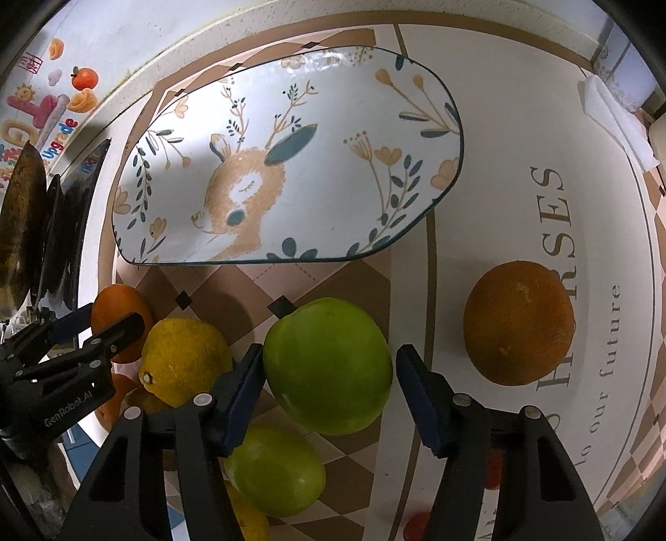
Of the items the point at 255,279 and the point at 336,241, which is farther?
the point at 255,279

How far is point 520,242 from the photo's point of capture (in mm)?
116

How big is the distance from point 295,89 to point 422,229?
135mm

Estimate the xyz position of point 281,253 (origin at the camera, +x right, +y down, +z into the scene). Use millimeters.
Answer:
(-24, -14, 120)

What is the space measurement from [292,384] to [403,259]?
8.4cm

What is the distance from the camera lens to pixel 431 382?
8.2 cm

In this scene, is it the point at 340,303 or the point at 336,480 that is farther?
the point at 336,480

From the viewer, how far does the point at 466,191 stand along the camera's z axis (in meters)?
0.126

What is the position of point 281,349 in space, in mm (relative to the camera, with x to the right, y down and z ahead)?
(-19, 26, 95)

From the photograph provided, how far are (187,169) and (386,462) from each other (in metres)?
0.251

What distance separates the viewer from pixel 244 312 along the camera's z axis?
0.501ft

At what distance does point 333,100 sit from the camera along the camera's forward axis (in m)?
0.141

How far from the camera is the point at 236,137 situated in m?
0.159

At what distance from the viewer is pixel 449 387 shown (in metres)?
0.079

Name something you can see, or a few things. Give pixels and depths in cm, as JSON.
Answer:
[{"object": "green apple", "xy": [327, 363], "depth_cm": 8.9}]

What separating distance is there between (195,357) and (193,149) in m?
0.164

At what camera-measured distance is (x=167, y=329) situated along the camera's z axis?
11.6cm

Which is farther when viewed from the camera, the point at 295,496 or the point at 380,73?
the point at 380,73
